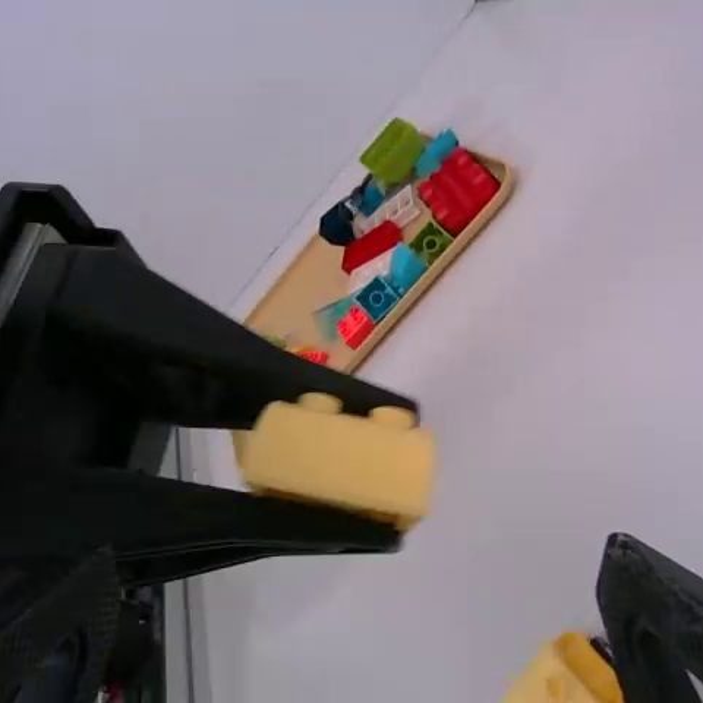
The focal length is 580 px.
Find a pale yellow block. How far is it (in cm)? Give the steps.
Position in the image: (309, 453)
Edge pixels: (252, 430), (432, 476)
Apparent span = sqrt((432 - 252)**2 + (476 - 430)**2) = 186 px
Real span ~ 3.7 cm
Distance = focal length * real span / apparent span = 580 * 3.7 / 186 = 11.5 cm
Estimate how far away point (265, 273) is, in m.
0.829
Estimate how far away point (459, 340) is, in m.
0.440
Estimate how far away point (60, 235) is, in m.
0.145
